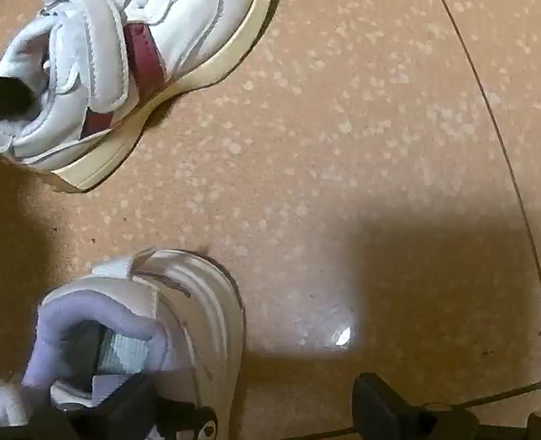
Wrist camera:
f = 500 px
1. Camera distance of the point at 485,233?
18.6 cm.
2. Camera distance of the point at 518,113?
19.0 cm.
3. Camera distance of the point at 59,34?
17.4 cm.
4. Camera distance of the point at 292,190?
20.9 cm.
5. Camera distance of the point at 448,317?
18.5 cm.
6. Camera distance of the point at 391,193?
19.8 cm.
